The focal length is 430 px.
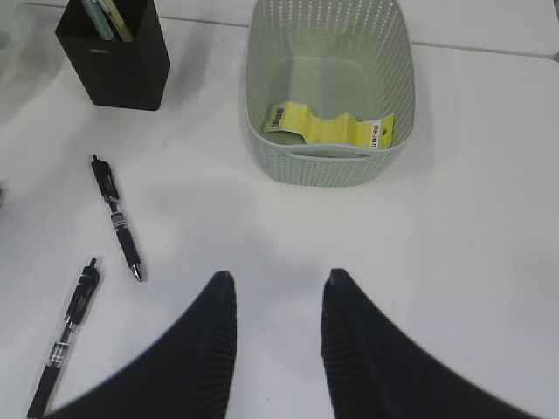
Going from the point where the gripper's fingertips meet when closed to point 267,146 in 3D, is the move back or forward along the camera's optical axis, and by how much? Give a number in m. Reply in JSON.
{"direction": "forward", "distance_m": 0.238}

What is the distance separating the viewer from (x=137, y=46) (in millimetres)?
398

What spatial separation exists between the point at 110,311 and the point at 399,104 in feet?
1.092

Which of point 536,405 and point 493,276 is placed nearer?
point 536,405

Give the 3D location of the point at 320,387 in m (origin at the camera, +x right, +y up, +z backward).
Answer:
(0.032, -0.160, -0.355)

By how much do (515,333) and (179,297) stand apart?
0.977 feet

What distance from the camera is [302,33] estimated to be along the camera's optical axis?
499 mm

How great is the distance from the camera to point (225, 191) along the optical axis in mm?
438

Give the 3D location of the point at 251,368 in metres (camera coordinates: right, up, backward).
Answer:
(-0.025, -0.148, -0.360)

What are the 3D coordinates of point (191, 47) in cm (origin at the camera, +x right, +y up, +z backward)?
(-11.0, 17.8, -52.8)

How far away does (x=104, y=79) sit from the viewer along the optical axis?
0.441 m

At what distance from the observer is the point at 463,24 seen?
555 millimetres

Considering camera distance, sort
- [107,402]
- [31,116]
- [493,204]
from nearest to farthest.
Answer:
[107,402] → [493,204] → [31,116]

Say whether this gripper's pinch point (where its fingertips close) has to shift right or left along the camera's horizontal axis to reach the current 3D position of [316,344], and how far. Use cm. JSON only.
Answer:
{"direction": "right", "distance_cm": 3.1}

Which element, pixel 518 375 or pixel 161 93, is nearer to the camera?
pixel 518 375

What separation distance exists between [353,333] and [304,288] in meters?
0.314

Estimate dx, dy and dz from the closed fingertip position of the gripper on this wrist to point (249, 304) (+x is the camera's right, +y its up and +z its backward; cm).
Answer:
(-2.8, -7.5, -26.3)

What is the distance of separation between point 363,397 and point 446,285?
1.161 ft

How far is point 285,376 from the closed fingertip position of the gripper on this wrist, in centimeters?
26.9

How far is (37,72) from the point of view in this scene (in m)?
0.505

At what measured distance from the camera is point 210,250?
0.408 meters

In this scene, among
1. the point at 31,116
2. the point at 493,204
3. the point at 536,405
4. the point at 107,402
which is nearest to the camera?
the point at 107,402

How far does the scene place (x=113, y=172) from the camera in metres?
0.446

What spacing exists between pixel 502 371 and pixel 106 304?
34.6cm

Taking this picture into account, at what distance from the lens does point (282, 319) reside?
37.9 cm

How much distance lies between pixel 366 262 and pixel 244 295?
11.8cm
